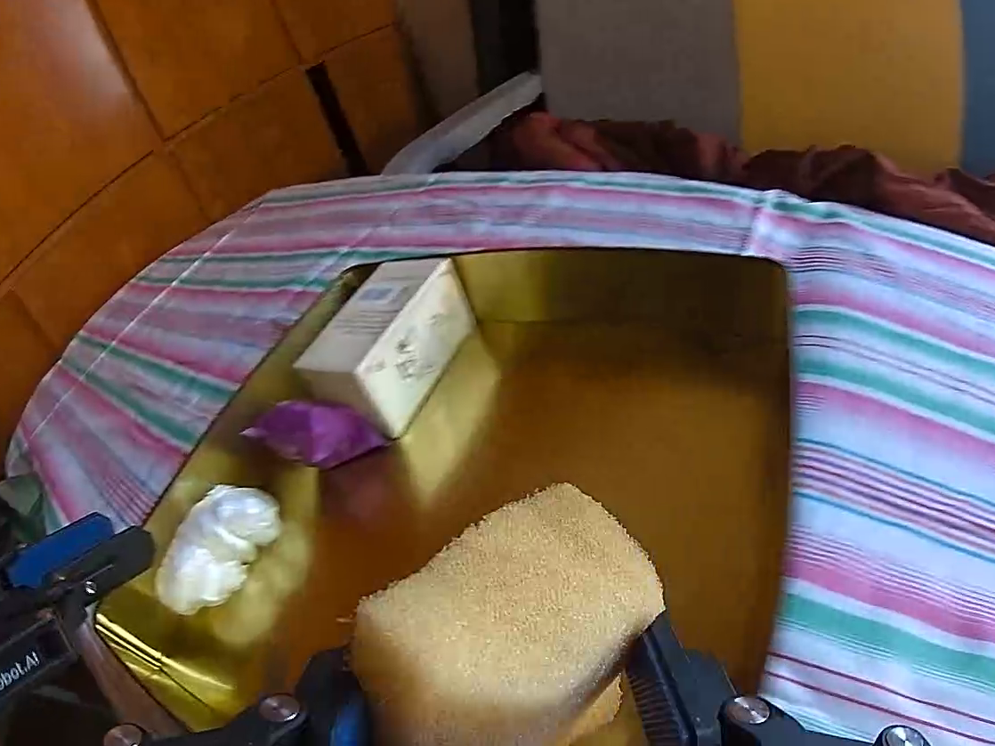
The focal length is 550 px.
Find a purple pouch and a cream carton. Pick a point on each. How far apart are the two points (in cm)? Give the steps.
Purple pouch: at (318, 435), depth ≈ 26.4 cm
Cream carton: at (389, 353), depth ≈ 27.5 cm
Difference in the image plane ≈ 5.5 cm
Depth difference = 27.5 - 26.4 = 1.1 cm
Distance = √(difference in the image plane² + depth difference²) = √(5.5² + 1.1²) = 5.6 cm
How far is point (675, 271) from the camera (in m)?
0.26
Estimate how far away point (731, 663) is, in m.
0.18
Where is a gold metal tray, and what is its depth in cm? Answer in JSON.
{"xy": [602, 407], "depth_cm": 27.3}
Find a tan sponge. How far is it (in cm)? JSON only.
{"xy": [513, 638], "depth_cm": 9.5}
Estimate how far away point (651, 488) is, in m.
0.24
